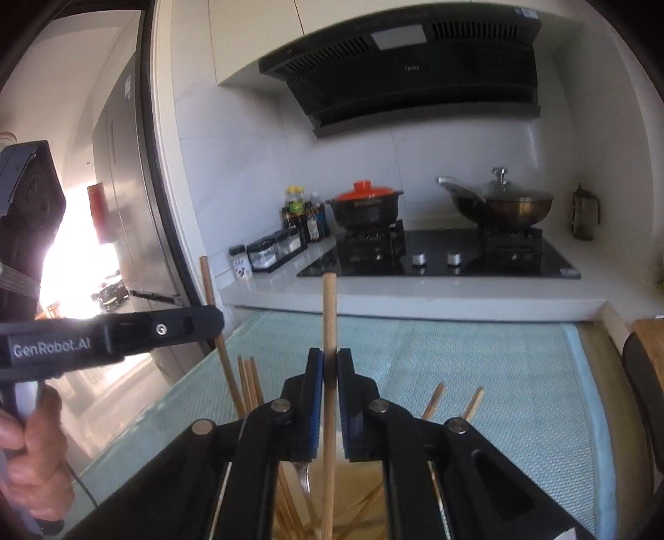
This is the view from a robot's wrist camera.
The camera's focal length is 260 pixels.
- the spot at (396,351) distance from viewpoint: 44 cm.
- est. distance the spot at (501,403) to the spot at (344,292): 40 cm.
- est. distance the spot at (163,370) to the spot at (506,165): 238 cm.
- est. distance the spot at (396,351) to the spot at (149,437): 49 cm.
